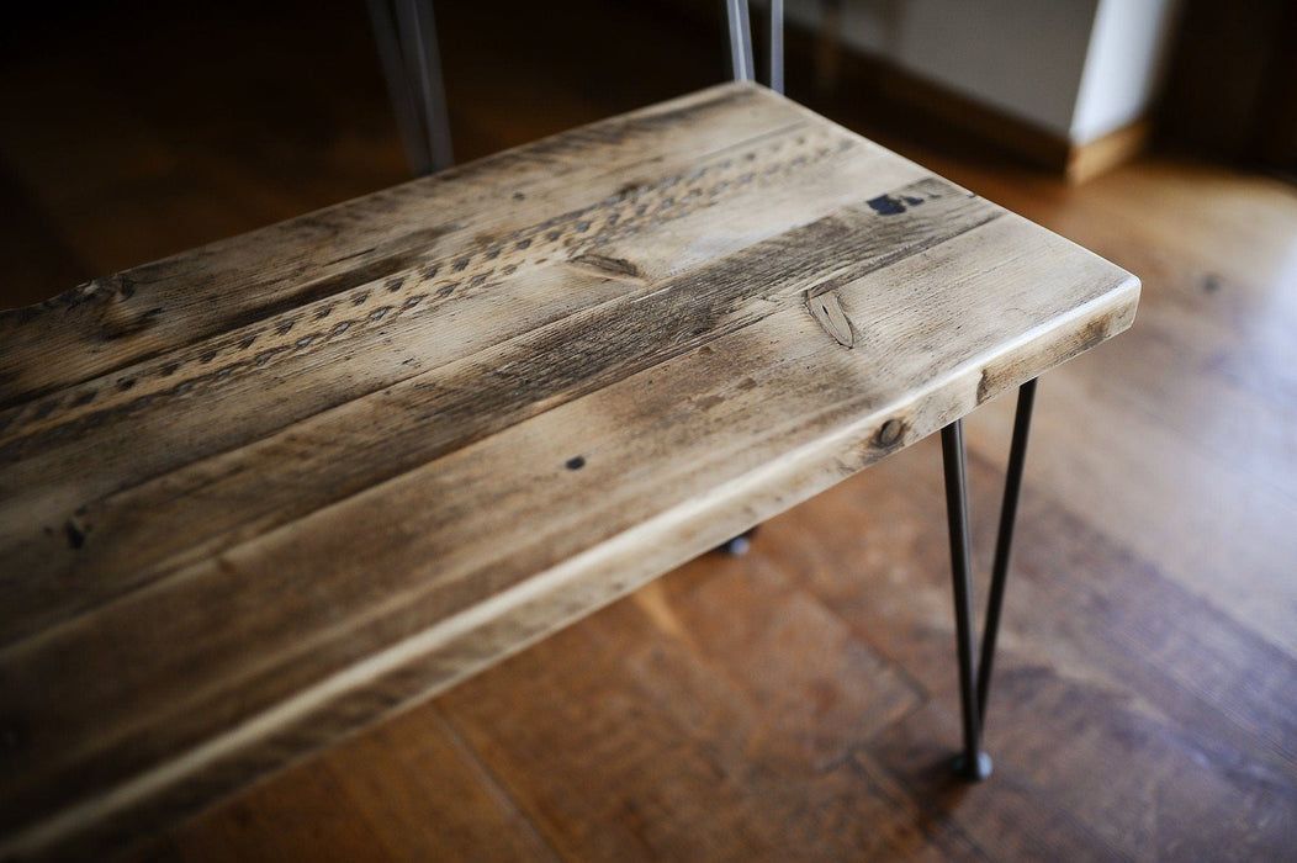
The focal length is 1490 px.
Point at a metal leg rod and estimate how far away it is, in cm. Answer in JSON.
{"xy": [963, 598], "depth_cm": 140.7}
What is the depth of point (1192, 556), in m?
1.87
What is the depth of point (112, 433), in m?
1.16
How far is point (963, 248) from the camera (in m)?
1.26
